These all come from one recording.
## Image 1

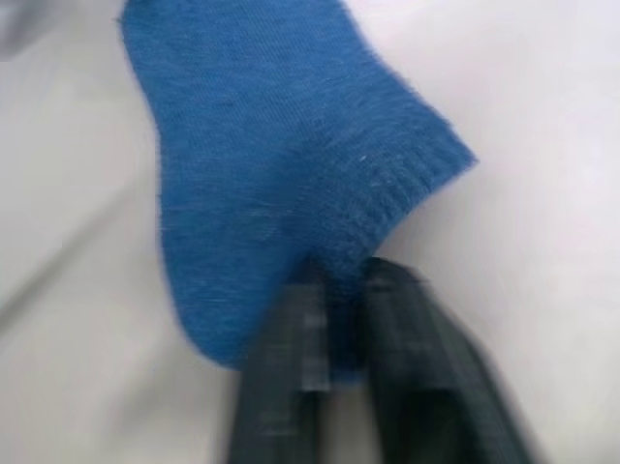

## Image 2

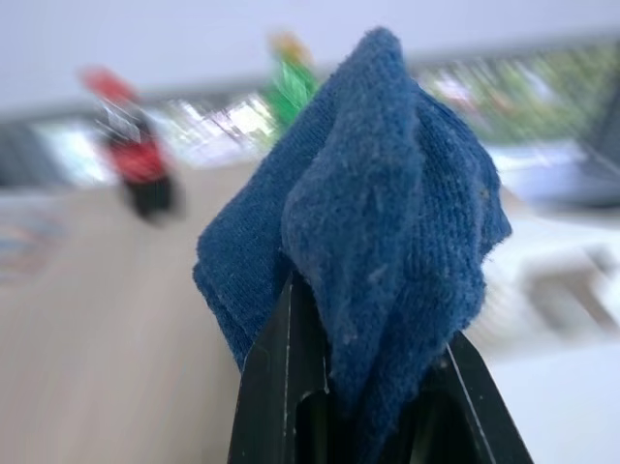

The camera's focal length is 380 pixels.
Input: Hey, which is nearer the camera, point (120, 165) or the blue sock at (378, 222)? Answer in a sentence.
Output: From the camera's viewpoint, the closer of point (120, 165) and the blue sock at (378, 222) is the blue sock at (378, 222).
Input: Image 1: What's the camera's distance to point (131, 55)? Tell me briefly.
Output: The distance between the lens and point (131, 55) is 12.1 cm.
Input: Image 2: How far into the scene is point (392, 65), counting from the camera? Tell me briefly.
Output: The camera sees point (392, 65) at a depth of 7.2 cm.
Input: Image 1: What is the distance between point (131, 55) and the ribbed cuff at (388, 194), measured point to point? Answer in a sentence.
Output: Between point (131, 55) and the ribbed cuff at (388, 194), the distance is 9.5 cm.
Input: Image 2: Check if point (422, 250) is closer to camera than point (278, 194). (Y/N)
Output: Y
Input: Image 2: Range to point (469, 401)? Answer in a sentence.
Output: Relative to the camera, point (469, 401) sits at a depth of 5.7 cm.
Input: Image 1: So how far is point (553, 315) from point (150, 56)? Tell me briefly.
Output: Between point (553, 315) and point (150, 56), the distance is 13.6 cm.
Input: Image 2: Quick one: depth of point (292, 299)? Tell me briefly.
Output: The camera is separated from point (292, 299) by 7.0 cm.
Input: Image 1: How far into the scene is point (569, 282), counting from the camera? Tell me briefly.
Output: Point (569, 282) has a depth from the camera of 9.6 cm.
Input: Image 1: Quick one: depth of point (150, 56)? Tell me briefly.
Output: The camera sees point (150, 56) at a depth of 11.9 cm.
